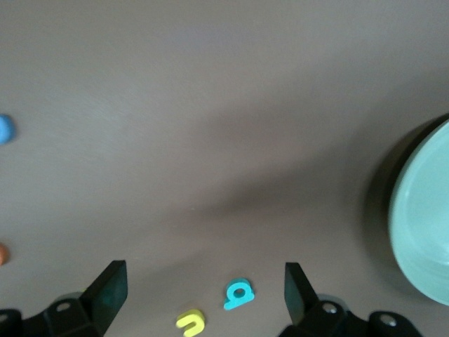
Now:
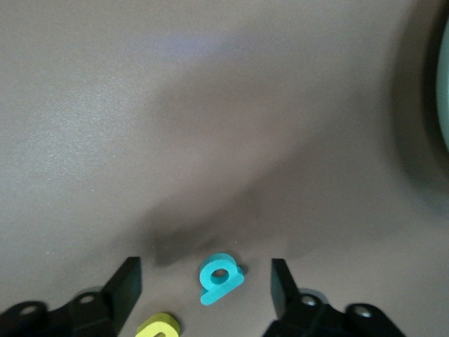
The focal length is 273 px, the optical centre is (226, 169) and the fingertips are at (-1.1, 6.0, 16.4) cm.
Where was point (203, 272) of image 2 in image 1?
[229, 289]
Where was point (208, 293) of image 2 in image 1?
[230, 302]
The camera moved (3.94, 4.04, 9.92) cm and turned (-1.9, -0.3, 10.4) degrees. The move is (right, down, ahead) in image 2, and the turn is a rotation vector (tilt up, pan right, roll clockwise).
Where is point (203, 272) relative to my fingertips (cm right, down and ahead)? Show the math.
Same point in image 1: (229, 289)
Lens distortion: small
With the camera's turn undone = (229, 289) rotated by (1.9, 0.3, -10.4) degrees = (251, 276)
Parallax in x = 251 - 203 = 48 px
Pixels from centre = 251 - 226 = 25 px
Depth = (focal length * move right - pixels from centre * move ahead) / parallax = (273 * 3.94 - 25 * 9.92) / 48 = (1075.62 - 248) / 48 = 827.62 / 48 = 17.2 cm
Right of the camera = (x - centre x) * depth / focal length = (203 - 226) * 17.2 / 273 = -1.4 cm
Down from the camera = (y - centre y) * depth / focal length = (272 - 169) * 17.2 / 273 = 6.5 cm
From the fingertips = (right, down, depth) - fingertips = (-1.4, 6.5, 17.2) - (-1.1, 6.0, 16.4) = (-0.3, 0.5, 0.8) cm
If I closed now, would that point be between the fingertips? maybe
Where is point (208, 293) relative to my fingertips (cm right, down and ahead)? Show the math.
Same point in image 1: (230, 302)
Lens distortion: small
With the camera's turn undone = (230, 302) rotated by (1.9, 0.3, -10.4) degrees = (254, 288)
Parallax in x = 254 - 208 = 46 px
Pixels from centre = 254 - 226 = 28 px
Depth = (focal length * move right - pixels from centre * move ahead) / parallax = (273 * 3.94 - 28 * 9.92) / 46 = (1075.62 - 277.76) / 46 = 797.86 / 46 = 17.3 cm
Right of the camera = (x - centre x) * depth / focal length = (208 - 226) * 17.3 / 273 = -1.1 cm
Down from the camera = (y - centre y) * depth / focal length = (293 - 169) * 17.3 / 273 = 7.9 cm
From the fingertips = (right, down, depth) - fingertips = (-1.1, 7.9, 17.3) - (-1.1, 6.0, 16.4) = (0.0, 1.9, 0.9) cm
If I closed now, would that point be between the fingertips? no
